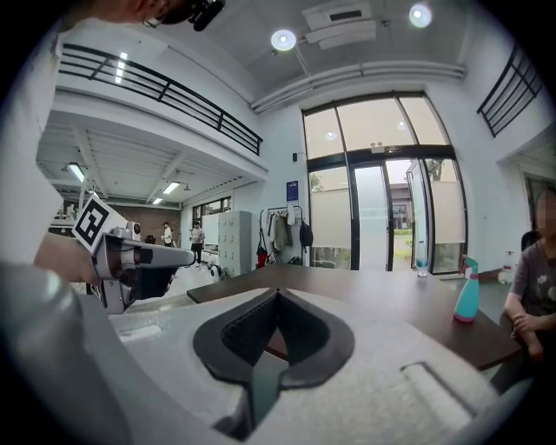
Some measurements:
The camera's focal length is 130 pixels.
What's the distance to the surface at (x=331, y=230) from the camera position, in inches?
about 107.1 inches
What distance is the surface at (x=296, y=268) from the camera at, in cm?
about 98.9 centimetres
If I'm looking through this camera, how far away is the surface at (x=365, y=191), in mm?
about 2368 millimetres
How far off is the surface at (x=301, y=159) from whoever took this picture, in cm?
about 277.5 centimetres
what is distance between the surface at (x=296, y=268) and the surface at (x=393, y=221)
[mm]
about 2442 millimetres
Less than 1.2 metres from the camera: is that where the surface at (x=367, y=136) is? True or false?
false
